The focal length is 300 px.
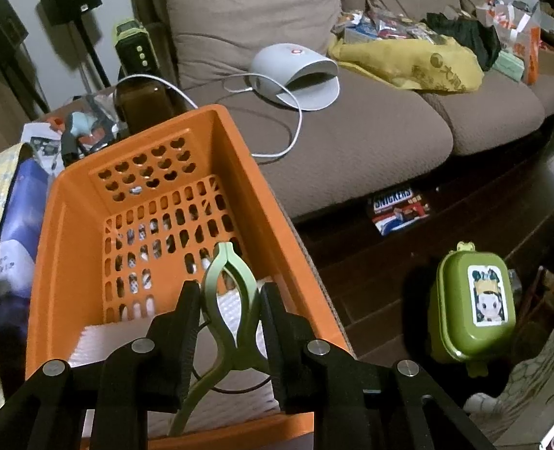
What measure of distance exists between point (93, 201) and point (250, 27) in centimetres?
59.9

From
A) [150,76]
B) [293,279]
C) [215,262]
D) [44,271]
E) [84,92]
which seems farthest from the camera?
[84,92]

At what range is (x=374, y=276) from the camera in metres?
0.789

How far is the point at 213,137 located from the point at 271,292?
281 millimetres

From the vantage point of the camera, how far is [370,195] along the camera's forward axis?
58.7 cm

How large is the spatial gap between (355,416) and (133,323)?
0.235m

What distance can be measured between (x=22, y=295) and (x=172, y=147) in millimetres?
243

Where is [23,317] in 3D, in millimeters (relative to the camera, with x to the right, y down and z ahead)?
(-218, 87, 182)

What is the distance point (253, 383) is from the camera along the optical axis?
179 millimetres

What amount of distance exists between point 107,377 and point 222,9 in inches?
31.69

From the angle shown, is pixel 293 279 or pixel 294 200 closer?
pixel 293 279

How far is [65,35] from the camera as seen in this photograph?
2.306ft

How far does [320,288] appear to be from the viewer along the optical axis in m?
0.183

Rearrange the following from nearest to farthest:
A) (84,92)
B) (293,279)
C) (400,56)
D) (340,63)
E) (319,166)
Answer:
(293,279) < (319,166) < (400,56) < (340,63) < (84,92)

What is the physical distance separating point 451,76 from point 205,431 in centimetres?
80.0

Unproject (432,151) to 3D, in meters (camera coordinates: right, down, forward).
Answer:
(0.355, -0.157, 0.591)

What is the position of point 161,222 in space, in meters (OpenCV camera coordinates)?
(-0.134, -0.003, 0.331)

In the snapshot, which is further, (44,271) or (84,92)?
(84,92)

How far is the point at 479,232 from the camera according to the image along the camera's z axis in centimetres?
82.9

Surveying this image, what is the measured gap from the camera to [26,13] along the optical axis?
0.553m

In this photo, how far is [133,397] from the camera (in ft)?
0.179

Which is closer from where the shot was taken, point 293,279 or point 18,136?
point 293,279

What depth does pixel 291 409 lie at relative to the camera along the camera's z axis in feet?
0.226
